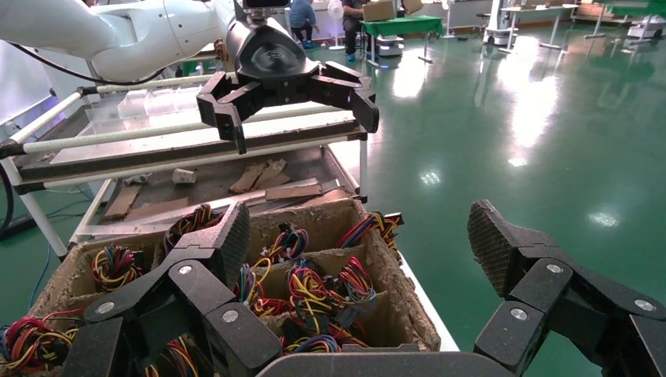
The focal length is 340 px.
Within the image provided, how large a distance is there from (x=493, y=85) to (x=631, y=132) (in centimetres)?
158.9

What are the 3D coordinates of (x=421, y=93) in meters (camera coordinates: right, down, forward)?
(0.999, -1.150, 3.991)

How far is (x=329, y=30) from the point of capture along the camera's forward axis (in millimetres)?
5927

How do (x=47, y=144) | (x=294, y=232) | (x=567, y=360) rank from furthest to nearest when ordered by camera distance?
(x=567, y=360), (x=47, y=144), (x=294, y=232)

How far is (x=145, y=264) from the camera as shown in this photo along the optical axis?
465mm

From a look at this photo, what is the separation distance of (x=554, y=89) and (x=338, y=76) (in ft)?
14.680

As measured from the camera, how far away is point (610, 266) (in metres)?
1.663

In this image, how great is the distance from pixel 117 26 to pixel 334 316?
49.3 centimetres

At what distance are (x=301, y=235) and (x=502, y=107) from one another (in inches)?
142.83

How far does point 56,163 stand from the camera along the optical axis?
3.300 ft

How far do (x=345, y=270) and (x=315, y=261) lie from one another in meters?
0.103

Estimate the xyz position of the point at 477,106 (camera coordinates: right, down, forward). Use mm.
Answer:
(1476, -898, 3565)

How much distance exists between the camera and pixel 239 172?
5.429ft

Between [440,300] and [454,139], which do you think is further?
[454,139]

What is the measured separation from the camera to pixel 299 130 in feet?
3.860

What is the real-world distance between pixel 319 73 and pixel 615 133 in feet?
11.409

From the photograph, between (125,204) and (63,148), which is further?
(125,204)

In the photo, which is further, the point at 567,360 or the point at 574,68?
the point at 574,68

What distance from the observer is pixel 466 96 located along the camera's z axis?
151.97 inches

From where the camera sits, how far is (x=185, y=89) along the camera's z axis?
148.5 centimetres

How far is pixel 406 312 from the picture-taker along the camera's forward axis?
36.4cm

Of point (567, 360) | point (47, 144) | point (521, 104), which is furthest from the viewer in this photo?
point (521, 104)

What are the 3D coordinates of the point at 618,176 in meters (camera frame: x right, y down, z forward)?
(1.935, -0.110, 2.321)
